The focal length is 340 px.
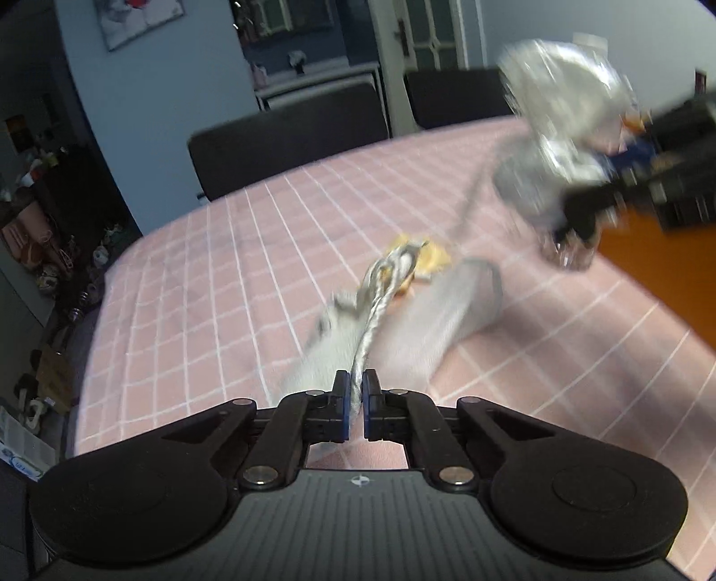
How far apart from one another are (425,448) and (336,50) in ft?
8.321

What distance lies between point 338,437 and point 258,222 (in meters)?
0.413

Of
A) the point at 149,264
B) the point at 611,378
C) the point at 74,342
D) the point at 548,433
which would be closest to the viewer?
the point at 548,433

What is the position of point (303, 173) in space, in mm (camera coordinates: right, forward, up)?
(-102, 560, 220)

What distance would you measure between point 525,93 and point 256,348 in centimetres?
28.0

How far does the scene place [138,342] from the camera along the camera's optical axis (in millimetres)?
318

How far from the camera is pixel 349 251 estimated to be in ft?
1.195

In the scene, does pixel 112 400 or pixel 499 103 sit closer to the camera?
pixel 112 400

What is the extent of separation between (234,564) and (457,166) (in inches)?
21.15

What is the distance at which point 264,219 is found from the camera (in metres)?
0.458

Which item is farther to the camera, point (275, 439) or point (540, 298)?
point (540, 298)

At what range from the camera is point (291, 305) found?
31.8 cm

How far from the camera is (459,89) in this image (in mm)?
684

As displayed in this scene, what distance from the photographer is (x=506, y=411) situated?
8.3cm

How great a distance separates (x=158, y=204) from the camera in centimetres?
158.7

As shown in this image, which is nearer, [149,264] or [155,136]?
[149,264]

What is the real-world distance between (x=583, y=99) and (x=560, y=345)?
0.183 meters

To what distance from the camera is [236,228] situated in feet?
1.495

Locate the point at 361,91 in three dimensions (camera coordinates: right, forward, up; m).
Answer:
(0.002, 0.607, 0.430)

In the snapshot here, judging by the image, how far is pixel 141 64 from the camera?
1.084 m

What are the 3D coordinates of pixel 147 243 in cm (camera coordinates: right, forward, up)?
(-37.9, 50.1, 9.5)

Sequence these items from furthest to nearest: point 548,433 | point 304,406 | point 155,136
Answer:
point 155,136 > point 304,406 > point 548,433

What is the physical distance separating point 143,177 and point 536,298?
75.11 inches
